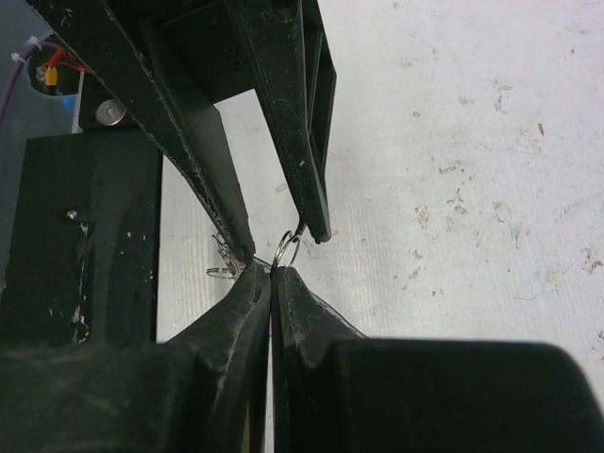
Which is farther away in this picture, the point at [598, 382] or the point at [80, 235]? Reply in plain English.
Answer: The point at [80, 235], by depth.
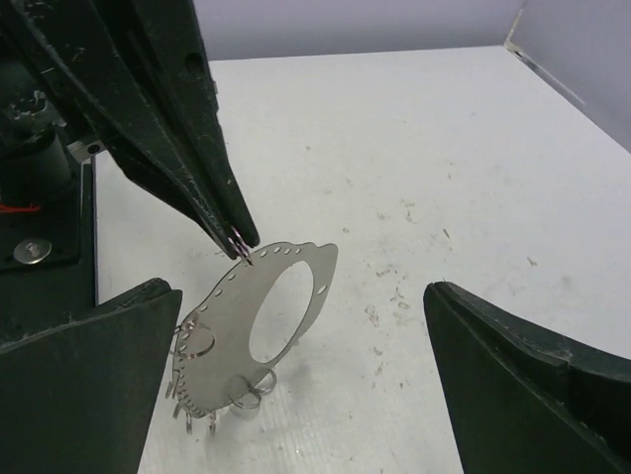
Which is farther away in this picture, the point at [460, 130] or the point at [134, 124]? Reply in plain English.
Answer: The point at [460, 130], by depth.
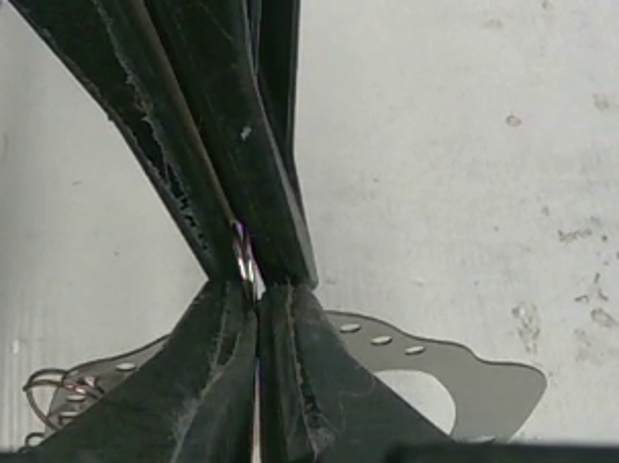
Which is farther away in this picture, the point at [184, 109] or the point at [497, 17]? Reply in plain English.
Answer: The point at [497, 17], by depth.
